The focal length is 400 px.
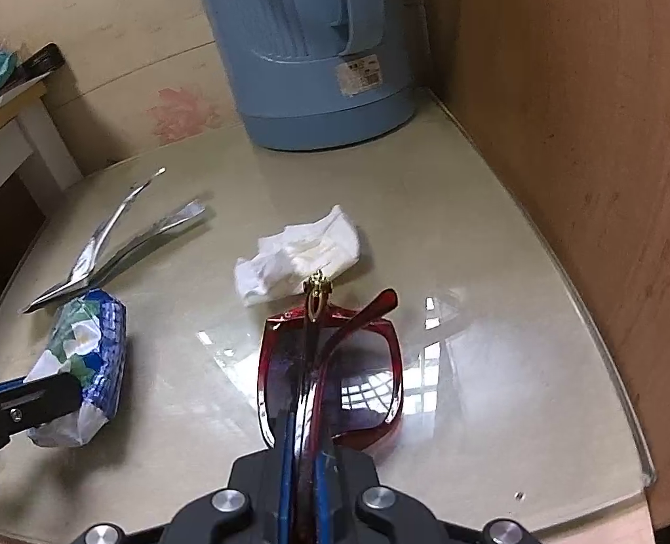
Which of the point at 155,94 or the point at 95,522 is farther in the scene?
the point at 155,94

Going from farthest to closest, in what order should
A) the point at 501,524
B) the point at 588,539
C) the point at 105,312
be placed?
the point at 105,312
the point at 588,539
the point at 501,524

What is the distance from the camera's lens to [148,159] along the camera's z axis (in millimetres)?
375

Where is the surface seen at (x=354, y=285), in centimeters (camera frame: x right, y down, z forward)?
(0.9, 0.6, 19.8)

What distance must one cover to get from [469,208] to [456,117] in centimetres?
12.8

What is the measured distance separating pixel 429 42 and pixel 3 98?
402 millimetres

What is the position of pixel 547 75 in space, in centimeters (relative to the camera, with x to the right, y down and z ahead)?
(10.1, -9.6, 15.6)

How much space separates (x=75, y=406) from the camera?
5.60 inches

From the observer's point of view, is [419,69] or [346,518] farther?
[419,69]

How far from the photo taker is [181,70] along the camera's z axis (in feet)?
1.253

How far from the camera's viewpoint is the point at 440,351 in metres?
0.163

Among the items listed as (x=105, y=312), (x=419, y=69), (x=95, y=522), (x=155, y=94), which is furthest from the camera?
(x=155, y=94)

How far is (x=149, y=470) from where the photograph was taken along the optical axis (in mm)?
143

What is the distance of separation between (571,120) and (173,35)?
386 millimetres

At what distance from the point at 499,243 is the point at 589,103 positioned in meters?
0.091

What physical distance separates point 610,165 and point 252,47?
9.06 inches

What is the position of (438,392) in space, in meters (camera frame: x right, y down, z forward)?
(0.041, 0.046, 0.150)

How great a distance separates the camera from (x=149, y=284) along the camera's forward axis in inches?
9.05

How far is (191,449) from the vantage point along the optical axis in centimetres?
14.8

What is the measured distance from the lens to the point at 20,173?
1.157 ft

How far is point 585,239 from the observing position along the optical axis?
0.520 ft

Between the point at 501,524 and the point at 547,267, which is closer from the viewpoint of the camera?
the point at 501,524

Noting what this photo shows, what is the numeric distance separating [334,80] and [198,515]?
26.6cm
